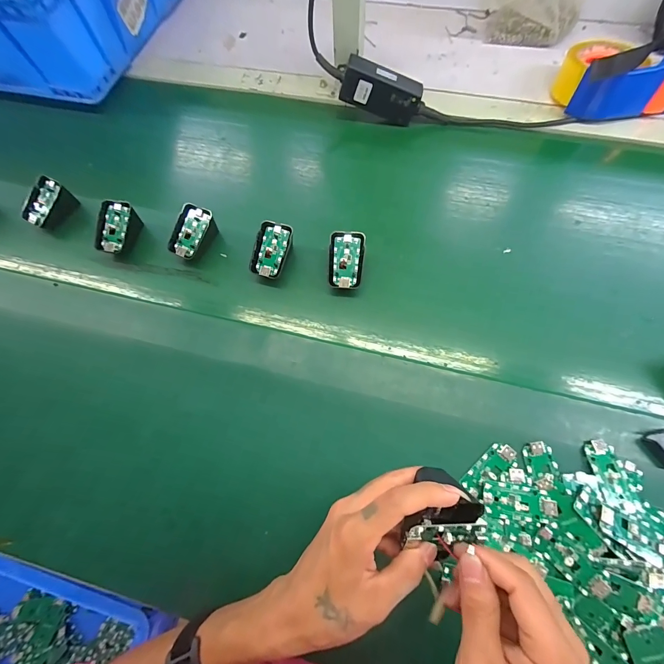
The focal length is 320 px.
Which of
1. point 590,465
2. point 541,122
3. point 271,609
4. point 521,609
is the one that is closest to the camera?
point 521,609

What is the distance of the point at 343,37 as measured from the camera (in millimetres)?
456

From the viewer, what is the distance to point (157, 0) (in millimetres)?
620

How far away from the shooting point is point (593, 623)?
0.28 metres

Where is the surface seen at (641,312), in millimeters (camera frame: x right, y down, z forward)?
(423, -26, 444)

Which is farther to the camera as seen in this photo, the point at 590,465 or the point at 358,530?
the point at 590,465

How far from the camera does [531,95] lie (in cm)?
51.4

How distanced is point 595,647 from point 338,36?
29.31 inches

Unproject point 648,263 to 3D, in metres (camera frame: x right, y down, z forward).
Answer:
(0.411, -0.090, 0.422)

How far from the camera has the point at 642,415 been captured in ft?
1.13

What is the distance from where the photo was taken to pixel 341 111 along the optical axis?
53.4 cm

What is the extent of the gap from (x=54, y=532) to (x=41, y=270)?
338 millimetres

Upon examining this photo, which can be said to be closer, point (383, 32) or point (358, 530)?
point (358, 530)

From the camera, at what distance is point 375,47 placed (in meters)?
0.57

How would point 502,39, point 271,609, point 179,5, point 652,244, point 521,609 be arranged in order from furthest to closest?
point 179,5
point 502,39
point 652,244
point 271,609
point 521,609

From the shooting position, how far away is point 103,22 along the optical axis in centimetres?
53.3

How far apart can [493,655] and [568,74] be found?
699 millimetres

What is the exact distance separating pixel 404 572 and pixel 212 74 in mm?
750

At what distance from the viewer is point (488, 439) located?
34.2 cm

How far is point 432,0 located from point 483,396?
0.73m

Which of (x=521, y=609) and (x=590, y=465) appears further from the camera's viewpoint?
(x=590, y=465)

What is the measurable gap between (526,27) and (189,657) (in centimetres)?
92.9

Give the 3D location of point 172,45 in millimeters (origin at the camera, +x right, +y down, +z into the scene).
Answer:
(-299, -538, 609)
